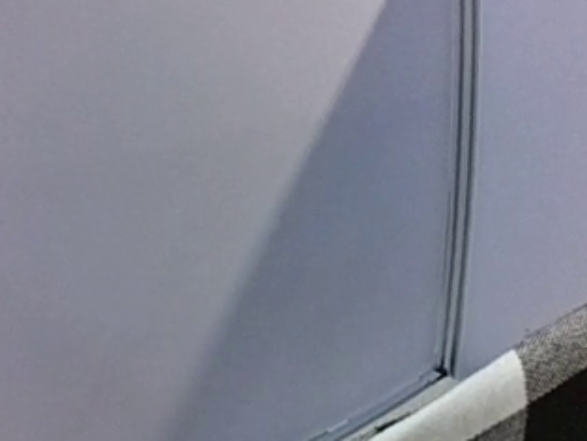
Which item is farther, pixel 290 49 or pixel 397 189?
pixel 397 189

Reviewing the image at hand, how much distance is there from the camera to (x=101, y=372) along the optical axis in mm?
719

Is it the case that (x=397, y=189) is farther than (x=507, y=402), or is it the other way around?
(x=397, y=189)

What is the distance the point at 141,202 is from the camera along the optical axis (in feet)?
2.285

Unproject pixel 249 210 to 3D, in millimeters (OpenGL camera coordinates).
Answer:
(-55, 13, -800)

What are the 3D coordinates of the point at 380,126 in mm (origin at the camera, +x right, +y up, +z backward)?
(127, 137, -915)

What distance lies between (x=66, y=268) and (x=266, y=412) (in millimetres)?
405

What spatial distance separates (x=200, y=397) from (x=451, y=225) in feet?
1.741

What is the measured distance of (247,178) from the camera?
784mm

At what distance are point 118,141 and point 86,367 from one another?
0.266m

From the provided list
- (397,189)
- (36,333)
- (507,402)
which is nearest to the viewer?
(507,402)

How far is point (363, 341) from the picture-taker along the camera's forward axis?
1.021 meters

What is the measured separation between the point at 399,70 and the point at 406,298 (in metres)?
0.386

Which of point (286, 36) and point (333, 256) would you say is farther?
point (333, 256)

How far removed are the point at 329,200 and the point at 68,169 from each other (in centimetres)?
38.4

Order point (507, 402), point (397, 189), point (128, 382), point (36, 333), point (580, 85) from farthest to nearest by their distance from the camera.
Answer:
point (397, 189) → point (580, 85) → point (128, 382) → point (36, 333) → point (507, 402)

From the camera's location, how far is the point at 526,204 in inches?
38.74

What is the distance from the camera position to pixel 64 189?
633 mm

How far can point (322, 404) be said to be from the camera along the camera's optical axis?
99.9 cm

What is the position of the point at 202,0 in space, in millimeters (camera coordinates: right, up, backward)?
(-101, 246, -679)

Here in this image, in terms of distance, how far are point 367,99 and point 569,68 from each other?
30.7 centimetres

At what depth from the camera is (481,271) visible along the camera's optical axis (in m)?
1.096

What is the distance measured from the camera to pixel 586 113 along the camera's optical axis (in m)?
0.856
